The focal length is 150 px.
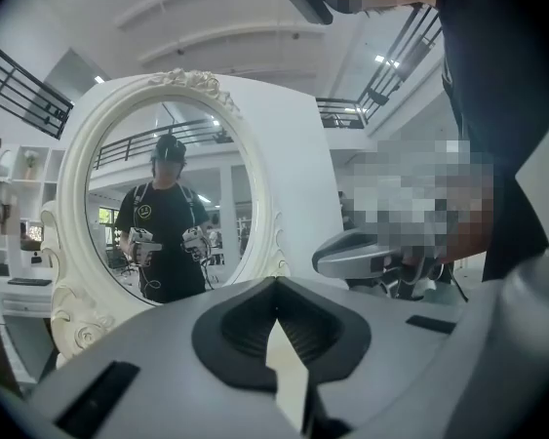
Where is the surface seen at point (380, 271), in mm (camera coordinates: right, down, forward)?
(104, 53, 124)

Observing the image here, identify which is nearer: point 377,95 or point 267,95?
point 267,95

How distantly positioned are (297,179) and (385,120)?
2525mm

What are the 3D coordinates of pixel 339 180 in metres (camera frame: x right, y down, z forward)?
(1.614, -0.932, 3.377)

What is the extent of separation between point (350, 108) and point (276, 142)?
317.9 cm

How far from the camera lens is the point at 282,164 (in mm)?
814

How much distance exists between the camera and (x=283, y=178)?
2.661ft

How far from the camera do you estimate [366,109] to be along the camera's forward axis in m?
2.457

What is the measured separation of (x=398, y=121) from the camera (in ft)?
5.366

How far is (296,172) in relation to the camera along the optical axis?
0.824m

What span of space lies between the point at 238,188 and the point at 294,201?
1.297 feet

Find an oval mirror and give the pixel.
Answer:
(167, 204)

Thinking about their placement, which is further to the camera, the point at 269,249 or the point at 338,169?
the point at 338,169

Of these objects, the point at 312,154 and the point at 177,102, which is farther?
the point at 312,154

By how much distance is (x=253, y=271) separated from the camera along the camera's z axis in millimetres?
425

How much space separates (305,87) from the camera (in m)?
3.507

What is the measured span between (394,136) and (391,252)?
3155 mm

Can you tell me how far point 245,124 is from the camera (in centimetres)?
45.7
